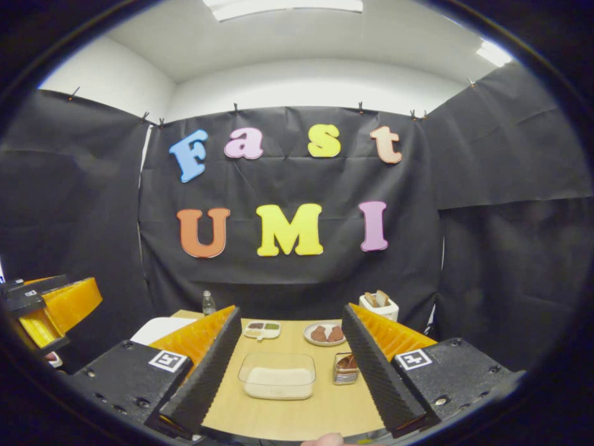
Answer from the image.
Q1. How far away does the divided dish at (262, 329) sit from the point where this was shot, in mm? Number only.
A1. 784

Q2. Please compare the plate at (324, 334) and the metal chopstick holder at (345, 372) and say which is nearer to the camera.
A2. metal chopstick holder

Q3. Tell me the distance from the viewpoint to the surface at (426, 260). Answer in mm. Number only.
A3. 1035

